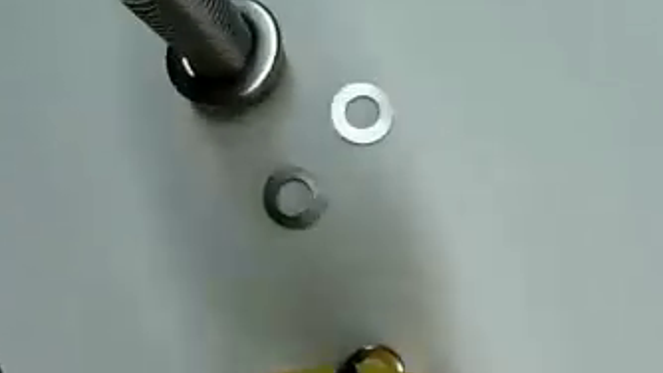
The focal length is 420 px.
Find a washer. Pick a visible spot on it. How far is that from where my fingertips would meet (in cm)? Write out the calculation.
Where the fingertips would meet: pixel (371, 351), depth ~ 12.8 cm
Washer: pixel (356, 92), depth ~ 12.9 cm
Ahead = object depth - fingertip depth = 12.9 - 12.8 = 0.1 cm
Right of the fingertips ~ -0.5 cm
Down from the fingertips ~ -8.3 cm
Distance = sqrt(ahead**2 + right**2 + down**2) = sqrt(0.1**2 + (-0.5)**2 + (-8.3)**2) = 8.3 cm
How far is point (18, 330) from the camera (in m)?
0.13
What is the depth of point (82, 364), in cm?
12.6
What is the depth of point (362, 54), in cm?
13.0
